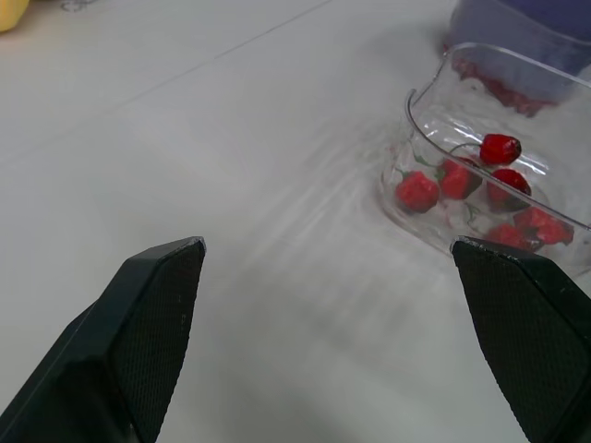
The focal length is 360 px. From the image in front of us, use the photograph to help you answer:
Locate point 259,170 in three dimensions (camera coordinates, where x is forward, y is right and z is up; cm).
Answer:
(26.2, -2.7, 3.6)

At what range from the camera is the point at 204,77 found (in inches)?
12.58

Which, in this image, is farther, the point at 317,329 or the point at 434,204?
the point at 434,204

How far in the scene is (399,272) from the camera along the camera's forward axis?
0.228 m

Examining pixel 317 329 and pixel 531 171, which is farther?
pixel 531 171

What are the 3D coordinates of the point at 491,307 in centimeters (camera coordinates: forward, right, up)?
(8.2, 4.4, -2.0)

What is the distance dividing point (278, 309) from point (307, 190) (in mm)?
93

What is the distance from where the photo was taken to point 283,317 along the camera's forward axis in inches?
7.71

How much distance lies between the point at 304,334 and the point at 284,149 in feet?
0.477

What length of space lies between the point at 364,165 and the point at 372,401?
0.166 m

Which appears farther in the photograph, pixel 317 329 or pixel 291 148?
pixel 291 148

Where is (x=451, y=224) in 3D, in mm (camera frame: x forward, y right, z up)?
(255, 108, -3)

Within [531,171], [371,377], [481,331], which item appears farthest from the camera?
[531,171]

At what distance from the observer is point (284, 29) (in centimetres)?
39.3

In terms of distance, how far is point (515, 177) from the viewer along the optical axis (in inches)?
10.60

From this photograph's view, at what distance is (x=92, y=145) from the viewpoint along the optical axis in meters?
0.251

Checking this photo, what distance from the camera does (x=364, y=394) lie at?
0.579 feet

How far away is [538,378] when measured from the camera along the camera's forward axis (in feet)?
0.217

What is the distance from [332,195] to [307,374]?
125 mm

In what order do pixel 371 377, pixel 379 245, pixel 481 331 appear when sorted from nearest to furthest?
pixel 481 331, pixel 371 377, pixel 379 245

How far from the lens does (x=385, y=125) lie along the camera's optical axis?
312mm

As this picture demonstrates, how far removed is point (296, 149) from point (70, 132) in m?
0.162

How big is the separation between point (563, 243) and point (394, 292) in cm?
11.8
